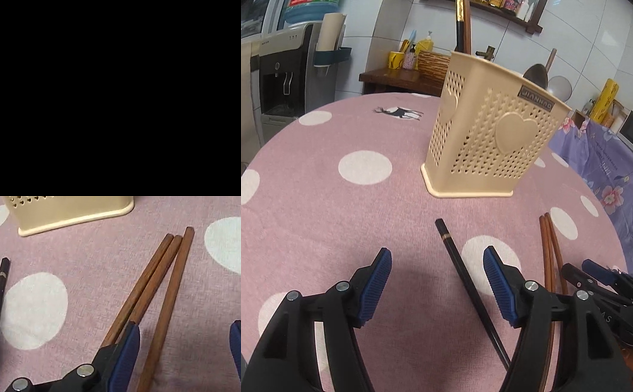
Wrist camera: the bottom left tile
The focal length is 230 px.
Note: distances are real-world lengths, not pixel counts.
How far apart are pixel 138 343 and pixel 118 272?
7.3 centimetres

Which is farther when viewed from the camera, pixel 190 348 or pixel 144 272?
pixel 144 272

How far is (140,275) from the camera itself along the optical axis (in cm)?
17.0

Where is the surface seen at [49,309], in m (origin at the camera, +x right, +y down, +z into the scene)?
(-0.056, 0.013, 0.172)

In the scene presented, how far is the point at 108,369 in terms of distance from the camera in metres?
0.086

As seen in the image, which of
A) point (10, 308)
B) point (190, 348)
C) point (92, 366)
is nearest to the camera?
point (92, 366)

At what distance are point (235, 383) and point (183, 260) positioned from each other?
9.5 centimetres

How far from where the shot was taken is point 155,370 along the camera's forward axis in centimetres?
13.0

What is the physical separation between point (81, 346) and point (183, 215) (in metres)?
0.144

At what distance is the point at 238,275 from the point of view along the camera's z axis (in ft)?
0.491

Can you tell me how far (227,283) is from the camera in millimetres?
148

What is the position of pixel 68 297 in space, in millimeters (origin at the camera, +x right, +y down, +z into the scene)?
(-40, 3, 174)

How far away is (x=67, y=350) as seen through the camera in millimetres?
150

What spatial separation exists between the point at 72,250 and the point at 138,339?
0.383 feet

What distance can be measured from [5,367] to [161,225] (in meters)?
0.176

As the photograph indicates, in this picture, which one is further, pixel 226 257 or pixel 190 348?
pixel 226 257

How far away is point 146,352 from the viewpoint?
0.138 metres

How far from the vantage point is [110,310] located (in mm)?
160

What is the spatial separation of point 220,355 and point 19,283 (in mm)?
173

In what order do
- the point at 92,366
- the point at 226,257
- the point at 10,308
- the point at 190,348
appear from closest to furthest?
the point at 92,366
the point at 190,348
the point at 226,257
the point at 10,308

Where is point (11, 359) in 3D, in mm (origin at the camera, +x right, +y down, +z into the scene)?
(-84, 50, 156)

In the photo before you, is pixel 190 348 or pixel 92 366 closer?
pixel 92 366

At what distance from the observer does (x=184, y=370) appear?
125mm
